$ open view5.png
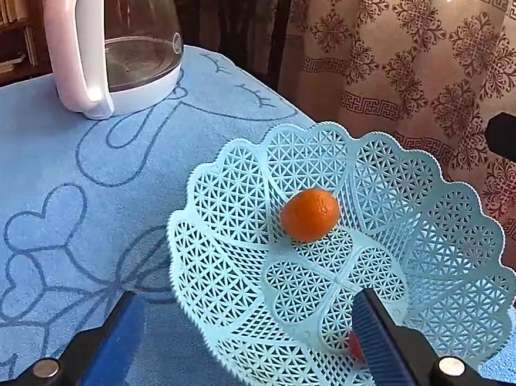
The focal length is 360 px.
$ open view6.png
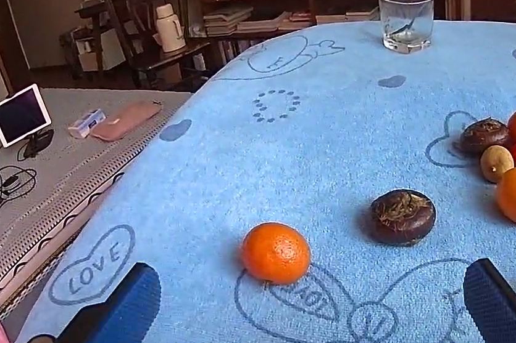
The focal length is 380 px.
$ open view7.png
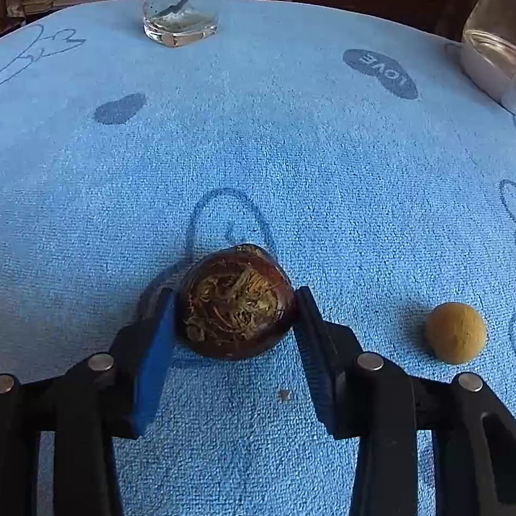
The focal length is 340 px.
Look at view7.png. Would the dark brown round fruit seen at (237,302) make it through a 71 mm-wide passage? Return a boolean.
True
